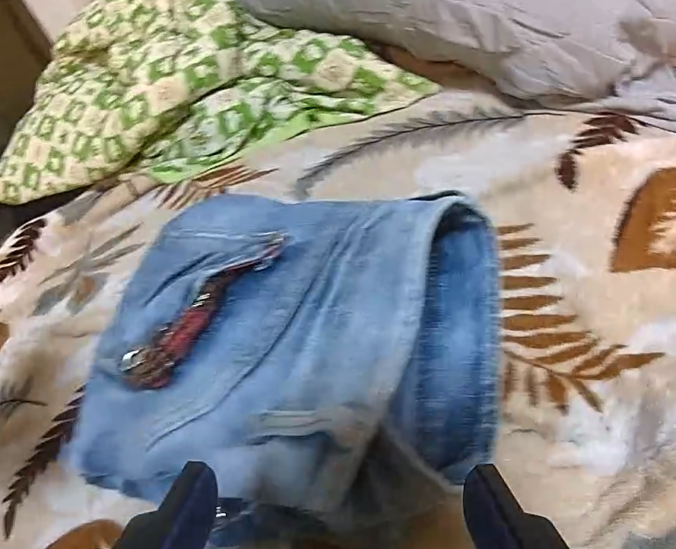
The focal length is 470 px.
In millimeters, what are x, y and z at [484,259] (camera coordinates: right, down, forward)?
(77, -9, 238)

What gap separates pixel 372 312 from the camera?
8.35 inches

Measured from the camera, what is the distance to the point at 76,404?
0.321m

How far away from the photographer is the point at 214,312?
0.796 ft

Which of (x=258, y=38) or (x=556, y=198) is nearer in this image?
(x=556, y=198)

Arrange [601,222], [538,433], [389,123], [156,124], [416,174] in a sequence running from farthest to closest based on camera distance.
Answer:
1. [156,124]
2. [389,123]
3. [416,174]
4. [601,222]
5. [538,433]

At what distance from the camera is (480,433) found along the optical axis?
0.192 metres

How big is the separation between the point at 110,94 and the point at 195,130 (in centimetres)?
19.5

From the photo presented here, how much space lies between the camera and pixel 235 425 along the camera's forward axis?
191 millimetres

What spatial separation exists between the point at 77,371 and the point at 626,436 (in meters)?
0.398

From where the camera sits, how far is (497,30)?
36.3 centimetres

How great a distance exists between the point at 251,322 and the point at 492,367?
0.403 feet

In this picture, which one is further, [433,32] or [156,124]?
[156,124]

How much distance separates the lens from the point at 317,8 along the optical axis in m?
0.472

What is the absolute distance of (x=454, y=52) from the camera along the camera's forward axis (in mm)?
422

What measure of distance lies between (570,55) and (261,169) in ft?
1.050

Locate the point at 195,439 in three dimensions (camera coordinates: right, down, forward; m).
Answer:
(-0.063, 0.071, 0.189)

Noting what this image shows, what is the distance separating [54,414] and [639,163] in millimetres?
512

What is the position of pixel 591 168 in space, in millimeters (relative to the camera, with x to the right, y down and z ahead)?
(195, -88, 320)

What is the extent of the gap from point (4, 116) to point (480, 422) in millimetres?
1262

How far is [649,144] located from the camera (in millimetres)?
316

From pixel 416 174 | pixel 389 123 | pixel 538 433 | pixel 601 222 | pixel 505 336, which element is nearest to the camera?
pixel 538 433
